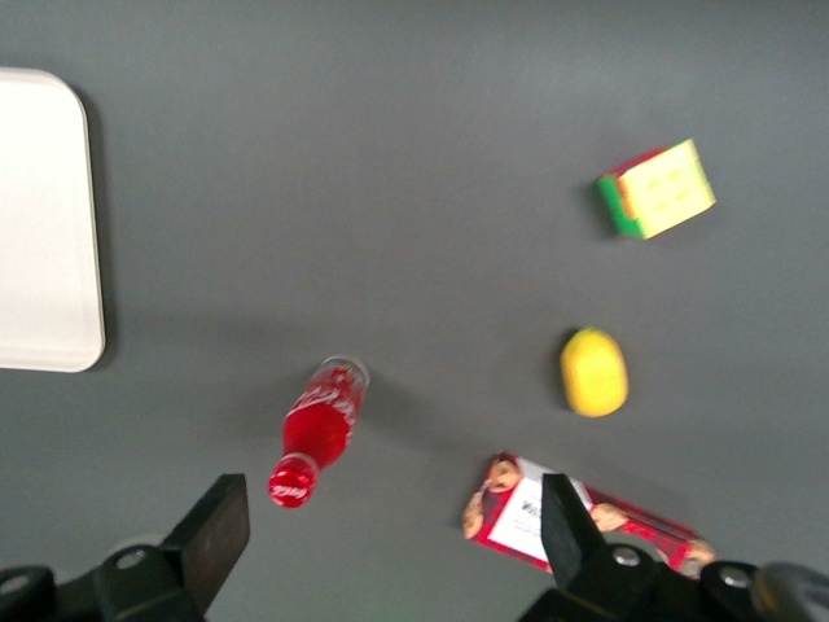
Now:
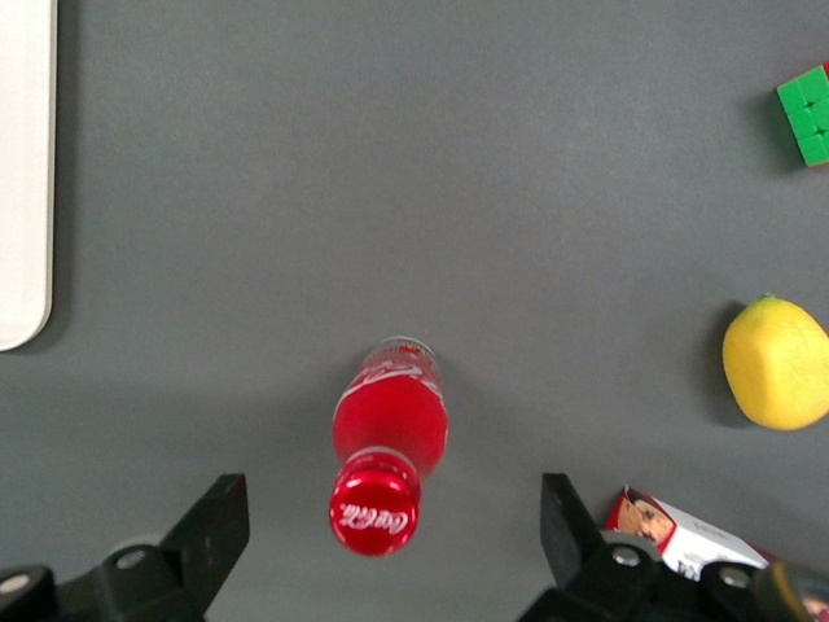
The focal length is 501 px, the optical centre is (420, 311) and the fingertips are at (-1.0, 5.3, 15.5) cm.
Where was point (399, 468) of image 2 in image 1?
[303, 466]
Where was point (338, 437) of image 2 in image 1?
[283, 439]
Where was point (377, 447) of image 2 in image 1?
[295, 452]
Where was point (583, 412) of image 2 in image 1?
[467, 402]
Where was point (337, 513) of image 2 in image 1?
[272, 488]
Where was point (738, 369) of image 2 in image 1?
[566, 378]
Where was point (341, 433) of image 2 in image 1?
[284, 438]
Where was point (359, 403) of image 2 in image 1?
[293, 422]
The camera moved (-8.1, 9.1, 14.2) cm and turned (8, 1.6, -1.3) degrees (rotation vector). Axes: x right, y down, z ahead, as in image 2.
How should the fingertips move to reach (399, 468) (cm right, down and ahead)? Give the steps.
Same point in image 1: (303, 466)
Lens distortion: small
Without the rotation = (303, 466) rotated by (-8, -1.6, 1.3) degrees = (277, 545)
Parallax in x = 277 - 399 = -122 px
Pixels from centre = 277 - 420 = -143 px
Depth = (focal length · move right - pixels from centre · move ahead) / parallax = (501 · (-8.1) - (-143) · 14.2) / (-122) = (-4058.1 - (-2030.6)) / (-122) = -2027.5 / (-122) = 16.6 cm
Right of the camera = (x - centre x) · depth / focal length = (399 - 420) · 16.6 / 501 = -0.7 cm
Down from the camera = (y - centre y) · depth / focal length = (468 - 311) · 16.6 / 501 = 5.2 cm
From the fingertips = (right, down, depth) - fingertips = (-0.7, 5.2, 16.6) - (-1.0, 5.3, 15.5) = (0.3, -0.1, 1.1) cm
Between the fingers? maybe
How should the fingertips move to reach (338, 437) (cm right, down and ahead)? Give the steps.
Same point in image 1: (283, 439)
Lens distortion: small
Without the rotation = (283, 439) rotated by (-8, -1.6, 1.3) degrees = (257, 515)
Parallax in x = 257 - 338 = -81 px
Pixels from centre = 257 - 420 = -163 px
Depth = (focal length · move right - pixels from centre · move ahead) / parallax = (501 · (-8.1) - (-163) · 14.2) / (-81) = (-4058.1 - (-2314.6)) / (-81) = -1743.5 / (-81) = 21.5 cm
Right of the camera = (x - centre x) · depth / focal length = (338 - 420) · 21.5 / 501 = -3.5 cm
Down from the camera = (y - centre y) · depth / focal length = (437 - 311) · 21.5 / 501 = 5.4 cm
From the fingertips = (right, down, depth) - fingertips = (-3.5, 5.4, 21.5) - (-1.0, 5.3, 15.5) = (-2.5, 0.1, 6.0) cm
Between the fingers? no
